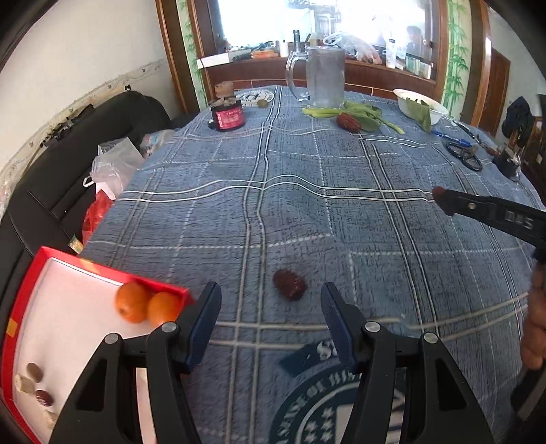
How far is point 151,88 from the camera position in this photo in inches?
40.87

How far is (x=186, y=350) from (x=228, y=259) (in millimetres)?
117

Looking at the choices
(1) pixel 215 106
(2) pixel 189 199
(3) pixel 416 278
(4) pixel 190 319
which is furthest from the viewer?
(1) pixel 215 106

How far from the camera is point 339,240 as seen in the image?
0.181m

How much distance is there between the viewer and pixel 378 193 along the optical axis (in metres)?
0.216

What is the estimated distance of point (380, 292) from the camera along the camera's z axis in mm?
142

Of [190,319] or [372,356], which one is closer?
[372,356]

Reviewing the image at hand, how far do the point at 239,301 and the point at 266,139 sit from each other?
251mm

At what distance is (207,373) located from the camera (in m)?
0.118

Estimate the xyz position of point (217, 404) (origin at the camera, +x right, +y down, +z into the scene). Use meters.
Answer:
(-0.036, 0.117, 0.103)

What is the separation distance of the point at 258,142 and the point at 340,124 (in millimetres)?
149

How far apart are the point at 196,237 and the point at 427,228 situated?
24.0 cm

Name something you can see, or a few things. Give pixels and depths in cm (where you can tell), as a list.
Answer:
- dark red date (288,284): 14.9 cm
- black sofa (68,154)
- red tray (102,270): 14.6 cm
- dark red jar (227,116): 33.3 cm
- glass mug (324,77)

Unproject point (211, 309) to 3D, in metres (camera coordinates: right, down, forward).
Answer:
(-0.028, 0.038, 0.093)

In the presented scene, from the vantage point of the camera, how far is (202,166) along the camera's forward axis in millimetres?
277

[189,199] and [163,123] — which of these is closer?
[189,199]

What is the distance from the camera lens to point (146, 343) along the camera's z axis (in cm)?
6.1

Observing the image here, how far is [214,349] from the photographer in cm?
13.0
